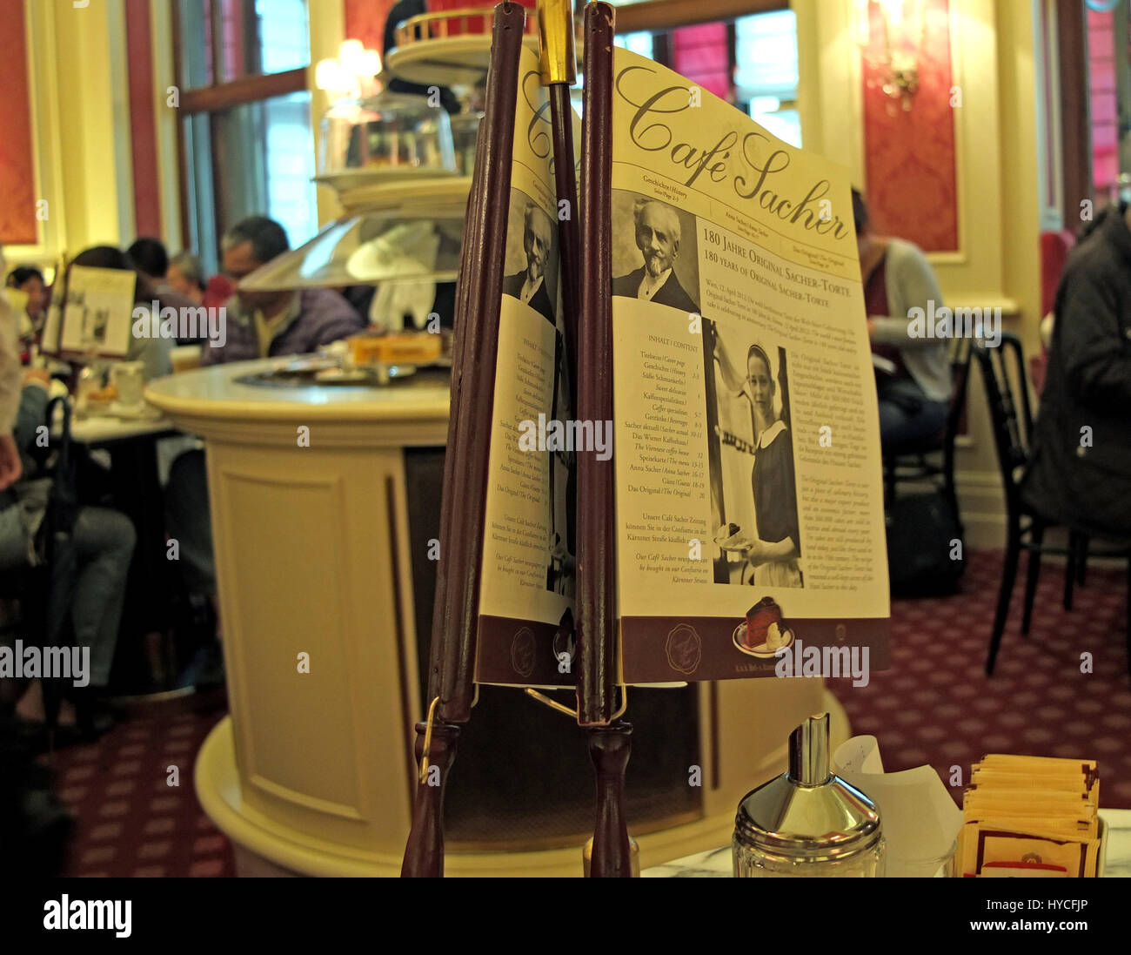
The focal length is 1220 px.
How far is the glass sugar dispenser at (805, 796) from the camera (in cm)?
63.1
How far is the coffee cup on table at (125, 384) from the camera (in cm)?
377.7
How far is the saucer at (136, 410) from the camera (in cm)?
367.4
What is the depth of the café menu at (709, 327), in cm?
66.1
